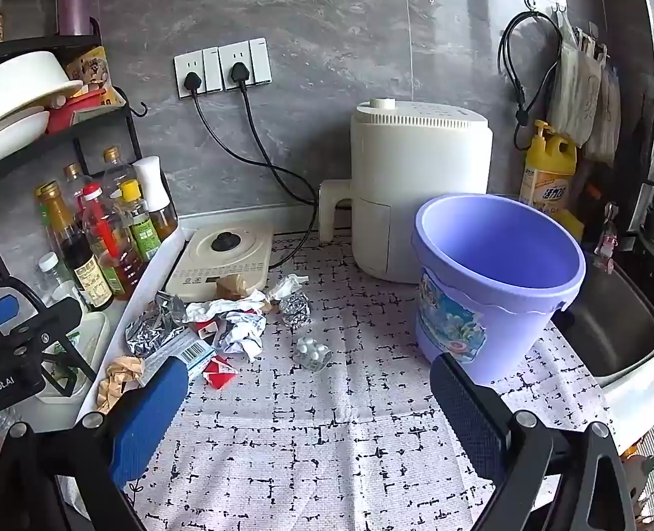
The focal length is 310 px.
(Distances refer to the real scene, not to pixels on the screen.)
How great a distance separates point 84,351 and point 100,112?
386mm

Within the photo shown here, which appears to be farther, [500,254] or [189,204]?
[189,204]

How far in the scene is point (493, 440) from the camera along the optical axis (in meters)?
0.066

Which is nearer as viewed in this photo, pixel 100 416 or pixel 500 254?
pixel 100 416

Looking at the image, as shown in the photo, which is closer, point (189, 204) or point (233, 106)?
point (233, 106)

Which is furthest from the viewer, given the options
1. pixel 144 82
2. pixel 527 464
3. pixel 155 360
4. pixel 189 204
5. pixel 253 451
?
pixel 189 204

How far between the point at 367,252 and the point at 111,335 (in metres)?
0.439

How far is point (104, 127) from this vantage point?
463mm

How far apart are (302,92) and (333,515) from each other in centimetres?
61.2

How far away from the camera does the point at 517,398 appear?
0.291 m

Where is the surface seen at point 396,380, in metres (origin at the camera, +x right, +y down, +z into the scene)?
(0.083, 0.134, 0.336)

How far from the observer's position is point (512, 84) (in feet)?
1.551

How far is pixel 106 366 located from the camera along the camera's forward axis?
12.54 inches

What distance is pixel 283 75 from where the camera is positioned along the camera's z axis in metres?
0.468

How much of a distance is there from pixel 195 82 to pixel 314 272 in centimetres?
40.6

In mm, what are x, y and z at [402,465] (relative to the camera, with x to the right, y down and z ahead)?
(78, 197, 250)

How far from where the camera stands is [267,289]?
1.573 ft

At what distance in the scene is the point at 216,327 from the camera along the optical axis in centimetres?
36.9

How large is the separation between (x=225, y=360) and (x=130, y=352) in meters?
0.159

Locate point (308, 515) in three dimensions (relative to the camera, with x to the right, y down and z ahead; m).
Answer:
(-0.013, 0.230, 0.212)

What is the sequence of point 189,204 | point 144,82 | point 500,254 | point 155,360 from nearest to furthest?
1. point 155,360
2. point 500,254
3. point 144,82
4. point 189,204

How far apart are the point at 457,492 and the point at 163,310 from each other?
1.437 ft

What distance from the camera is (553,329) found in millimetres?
369
